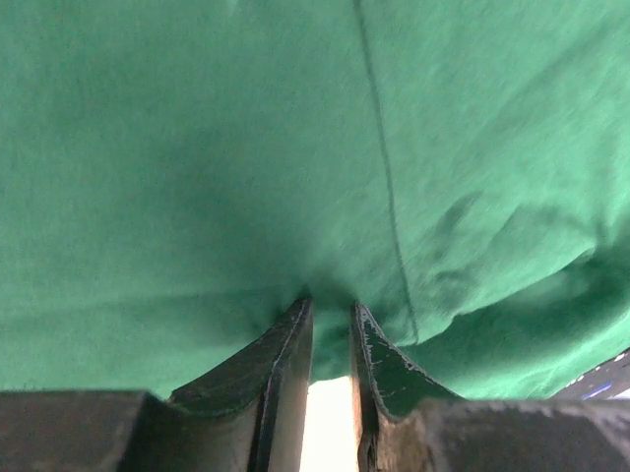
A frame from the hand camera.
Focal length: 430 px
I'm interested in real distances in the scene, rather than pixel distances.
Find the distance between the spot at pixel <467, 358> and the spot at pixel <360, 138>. about 0.095 meters
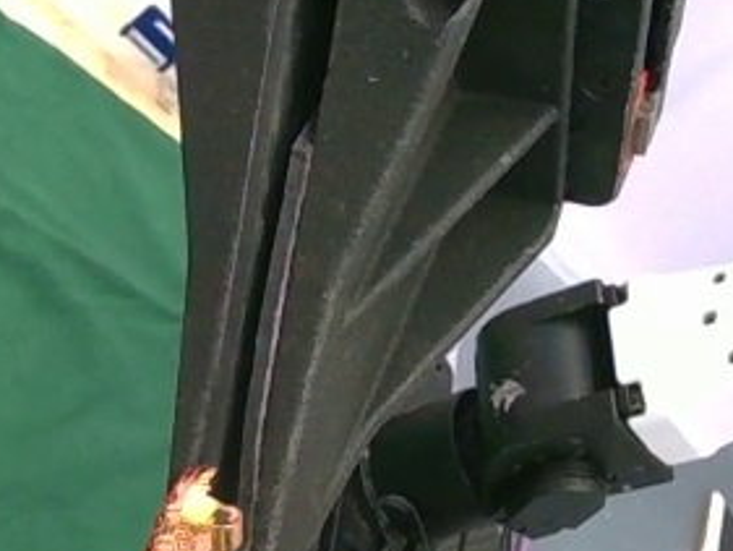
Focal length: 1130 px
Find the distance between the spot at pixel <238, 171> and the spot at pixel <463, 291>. about 0.049 meters
